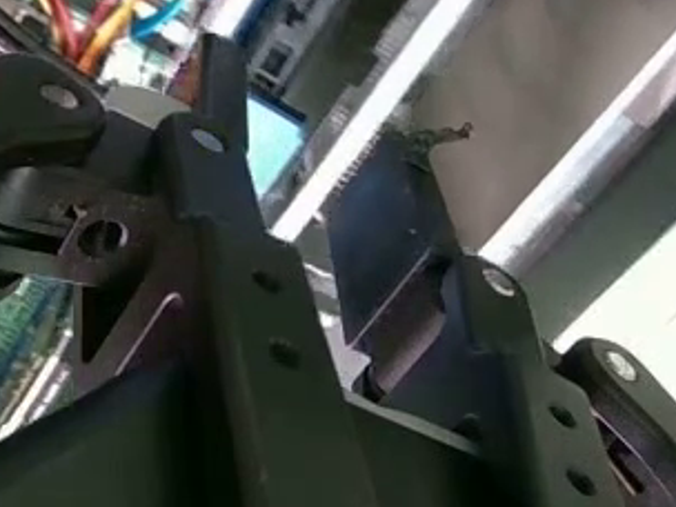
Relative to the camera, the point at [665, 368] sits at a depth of 0.459 m.
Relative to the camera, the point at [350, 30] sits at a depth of 0.191 m.
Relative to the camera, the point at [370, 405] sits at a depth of 0.095 m.
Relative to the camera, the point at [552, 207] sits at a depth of 0.202 m.
